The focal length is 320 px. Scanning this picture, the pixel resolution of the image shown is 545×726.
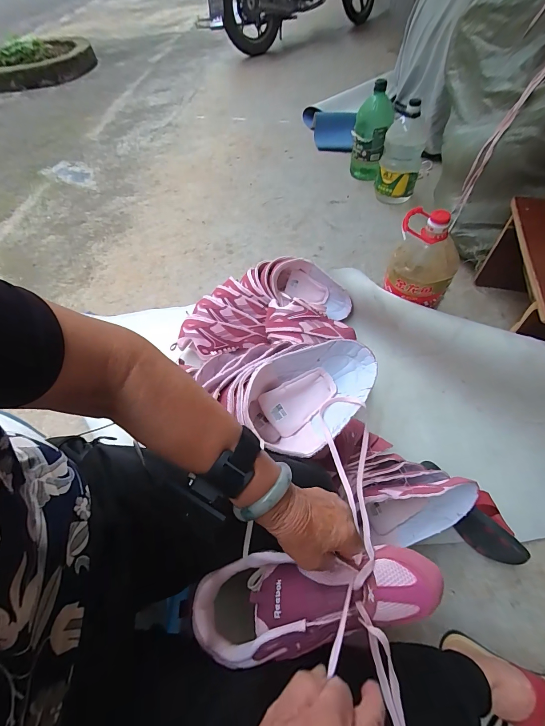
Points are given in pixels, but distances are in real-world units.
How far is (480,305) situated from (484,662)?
2.934 feet

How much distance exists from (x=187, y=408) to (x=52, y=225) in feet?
5.341

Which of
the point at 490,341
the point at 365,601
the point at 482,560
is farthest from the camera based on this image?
the point at 490,341

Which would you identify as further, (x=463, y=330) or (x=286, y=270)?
(x=286, y=270)

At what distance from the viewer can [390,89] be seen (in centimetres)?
175.8

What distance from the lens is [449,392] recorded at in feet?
2.678

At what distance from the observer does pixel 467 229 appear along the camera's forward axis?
39.50 inches

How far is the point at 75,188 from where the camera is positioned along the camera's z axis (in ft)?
5.162

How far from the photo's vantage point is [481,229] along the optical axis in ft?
3.236

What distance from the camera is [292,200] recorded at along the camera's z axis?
141.0 cm

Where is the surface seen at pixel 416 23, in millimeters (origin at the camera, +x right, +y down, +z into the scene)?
(705, -1665, 1546)

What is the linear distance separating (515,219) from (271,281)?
67.2 cm

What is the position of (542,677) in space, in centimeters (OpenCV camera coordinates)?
(41.6, 48.5, 48.6)

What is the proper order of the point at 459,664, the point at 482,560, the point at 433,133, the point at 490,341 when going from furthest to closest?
the point at 433,133
the point at 490,341
the point at 482,560
the point at 459,664

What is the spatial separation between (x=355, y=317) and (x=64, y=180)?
174.3 centimetres

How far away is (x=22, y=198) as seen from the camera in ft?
5.321

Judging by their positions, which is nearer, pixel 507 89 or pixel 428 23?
pixel 507 89

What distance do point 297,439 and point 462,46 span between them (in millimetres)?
1370

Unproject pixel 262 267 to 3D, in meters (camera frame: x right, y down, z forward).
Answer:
(-0.030, -0.288, 0.954)

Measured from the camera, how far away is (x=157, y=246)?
4.262 feet

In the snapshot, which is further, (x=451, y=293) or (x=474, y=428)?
(x=451, y=293)

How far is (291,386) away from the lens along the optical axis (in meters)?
0.538

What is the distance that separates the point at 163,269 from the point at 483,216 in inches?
42.71
